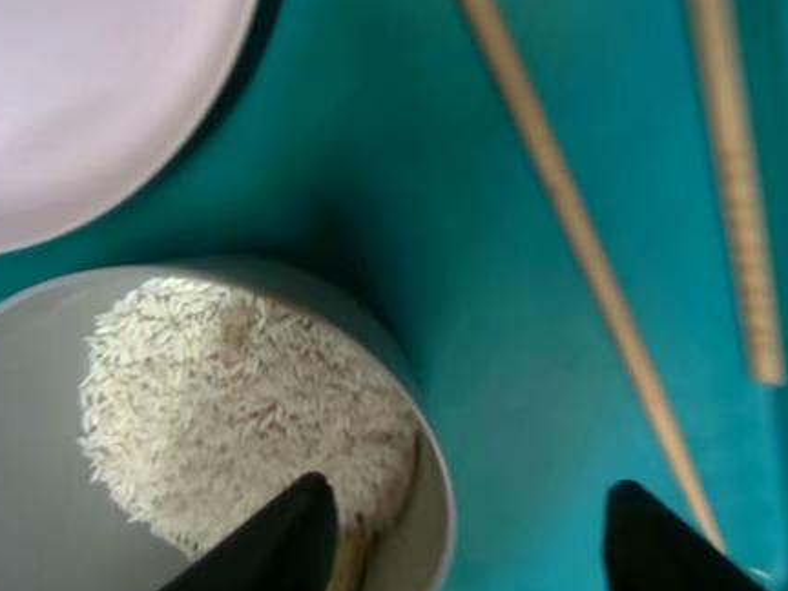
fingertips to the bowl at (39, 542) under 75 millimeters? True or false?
False
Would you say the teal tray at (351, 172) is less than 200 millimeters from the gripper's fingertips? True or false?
True
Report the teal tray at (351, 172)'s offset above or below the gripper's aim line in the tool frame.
Up: 33 millimeters
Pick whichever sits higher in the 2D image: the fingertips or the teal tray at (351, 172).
The teal tray at (351, 172)
